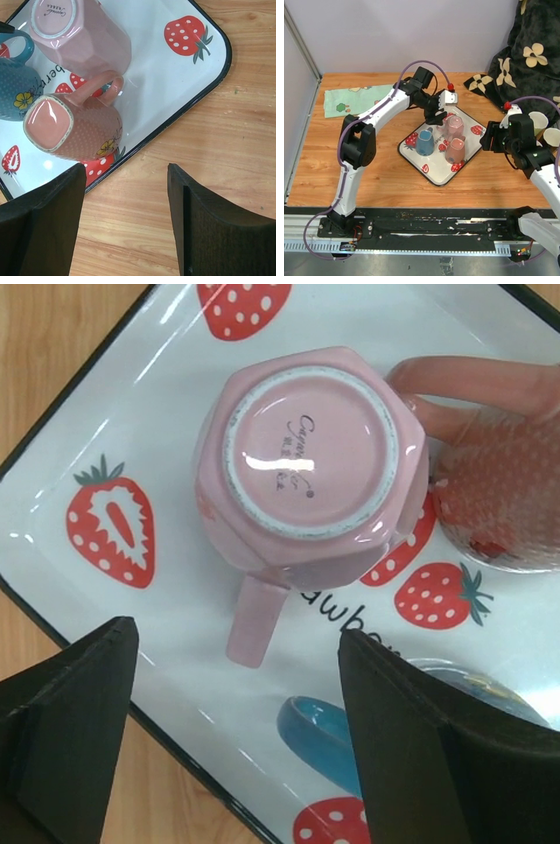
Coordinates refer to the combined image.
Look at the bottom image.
[INFO] fingertips → the inverted pale pink mug at <310, 459> (cm): 5
[INFO] side shift to align with the tray at <107, 422> (cm; positive means right): -7
[INFO] the tray at <107, 422> ahead of fingertips along the gripper's axis (cm): 14
